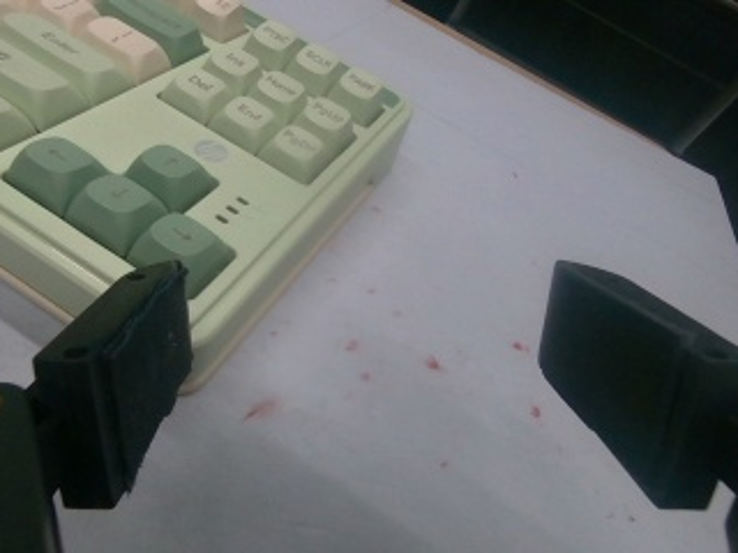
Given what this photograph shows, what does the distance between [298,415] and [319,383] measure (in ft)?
0.040

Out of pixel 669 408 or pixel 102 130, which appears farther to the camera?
pixel 102 130

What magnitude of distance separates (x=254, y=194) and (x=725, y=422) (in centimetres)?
11.7

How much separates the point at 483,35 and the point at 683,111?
59.3 centimetres

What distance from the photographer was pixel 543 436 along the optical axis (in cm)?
16.2

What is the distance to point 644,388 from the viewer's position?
7.9 centimetres

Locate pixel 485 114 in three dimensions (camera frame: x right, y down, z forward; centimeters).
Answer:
(7.2, -10.2, 32.2)

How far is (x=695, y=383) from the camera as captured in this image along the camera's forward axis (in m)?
0.071

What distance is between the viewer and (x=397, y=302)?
0.174m

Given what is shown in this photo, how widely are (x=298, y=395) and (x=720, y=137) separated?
1.700 metres

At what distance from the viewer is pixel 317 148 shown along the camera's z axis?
15.8cm

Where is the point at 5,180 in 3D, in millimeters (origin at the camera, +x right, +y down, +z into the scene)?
(-89, -24, 115)

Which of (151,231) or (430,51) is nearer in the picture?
(151,231)

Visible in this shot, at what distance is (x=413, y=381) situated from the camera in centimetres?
15.5

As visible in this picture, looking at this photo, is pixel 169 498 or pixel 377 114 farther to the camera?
pixel 377 114

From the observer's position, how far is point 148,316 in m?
0.074

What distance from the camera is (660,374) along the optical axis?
7.7cm
